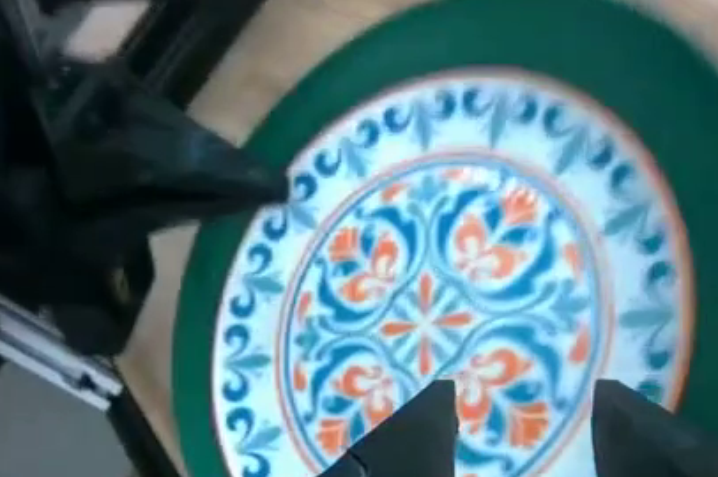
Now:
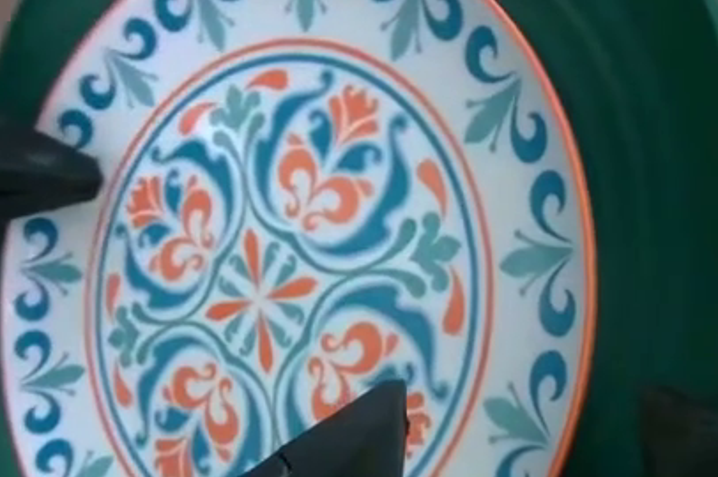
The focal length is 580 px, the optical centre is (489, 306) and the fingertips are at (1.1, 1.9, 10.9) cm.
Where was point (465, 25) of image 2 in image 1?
[613, 161]
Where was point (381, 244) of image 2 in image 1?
[527, 296]
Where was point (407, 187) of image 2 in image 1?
[552, 259]
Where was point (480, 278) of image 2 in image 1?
[602, 326]
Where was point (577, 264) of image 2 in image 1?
[677, 323]
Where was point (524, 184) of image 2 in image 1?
[642, 268]
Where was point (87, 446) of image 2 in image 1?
[265, 416]
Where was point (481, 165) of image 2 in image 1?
[611, 251]
